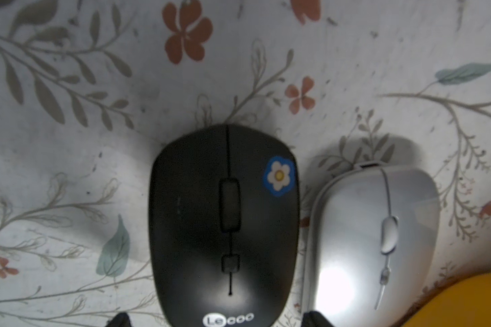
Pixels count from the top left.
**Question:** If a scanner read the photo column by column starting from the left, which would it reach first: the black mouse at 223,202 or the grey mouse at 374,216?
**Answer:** The black mouse

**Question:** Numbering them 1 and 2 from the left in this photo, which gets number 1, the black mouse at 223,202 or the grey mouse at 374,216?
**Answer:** The black mouse

